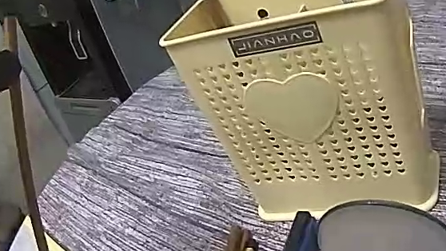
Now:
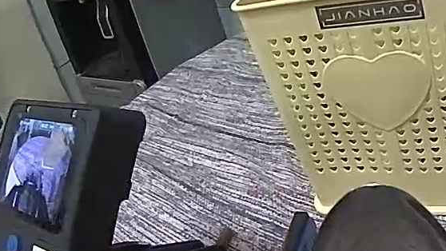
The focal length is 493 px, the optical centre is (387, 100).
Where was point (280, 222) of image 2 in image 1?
[228, 230]
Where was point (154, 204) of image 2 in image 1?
[120, 219]
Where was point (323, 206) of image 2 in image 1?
[267, 213]
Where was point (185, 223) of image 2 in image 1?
[147, 235]
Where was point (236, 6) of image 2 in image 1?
[164, 42]
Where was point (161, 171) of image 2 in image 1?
[126, 188]
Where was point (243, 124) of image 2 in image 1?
[199, 139]
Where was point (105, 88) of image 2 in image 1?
[83, 107]
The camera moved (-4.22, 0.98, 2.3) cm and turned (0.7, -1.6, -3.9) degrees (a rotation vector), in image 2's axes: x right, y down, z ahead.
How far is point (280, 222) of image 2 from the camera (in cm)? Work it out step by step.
In image 1: (228, 230)
Lens distortion: too large to triangulate
Depth ≈ 32.5 cm
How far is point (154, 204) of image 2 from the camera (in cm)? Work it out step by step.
In image 1: (120, 219)
Lens distortion: too large to triangulate
Depth ≈ 36.3 cm
